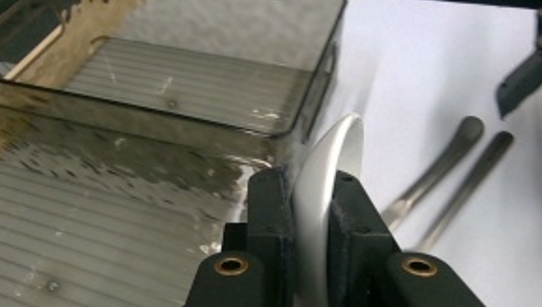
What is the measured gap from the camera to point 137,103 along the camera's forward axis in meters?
0.364

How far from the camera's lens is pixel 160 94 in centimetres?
36.8

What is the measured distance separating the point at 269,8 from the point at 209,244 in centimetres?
19.6

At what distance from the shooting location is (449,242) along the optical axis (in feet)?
0.848

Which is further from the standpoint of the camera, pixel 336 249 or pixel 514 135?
pixel 514 135

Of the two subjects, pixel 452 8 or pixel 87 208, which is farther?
pixel 452 8

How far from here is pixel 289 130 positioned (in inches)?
8.79

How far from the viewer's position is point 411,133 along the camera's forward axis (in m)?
0.317

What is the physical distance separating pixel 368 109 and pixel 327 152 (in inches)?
9.46

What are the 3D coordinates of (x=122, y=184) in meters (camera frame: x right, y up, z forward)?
(-0.105, -0.022, 0.286)

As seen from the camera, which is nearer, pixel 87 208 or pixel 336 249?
pixel 336 249

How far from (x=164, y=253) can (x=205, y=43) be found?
0.694 ft

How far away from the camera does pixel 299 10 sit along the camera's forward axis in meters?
0.329

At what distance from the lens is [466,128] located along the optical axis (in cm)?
31.2

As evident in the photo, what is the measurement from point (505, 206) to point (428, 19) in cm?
21.3

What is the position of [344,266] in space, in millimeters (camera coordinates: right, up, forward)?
(14, -22, 78)

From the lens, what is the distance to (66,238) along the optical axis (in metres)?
0.272

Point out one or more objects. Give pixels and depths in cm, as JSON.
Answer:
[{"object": "spoon", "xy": [327, 171], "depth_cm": 10.0}]
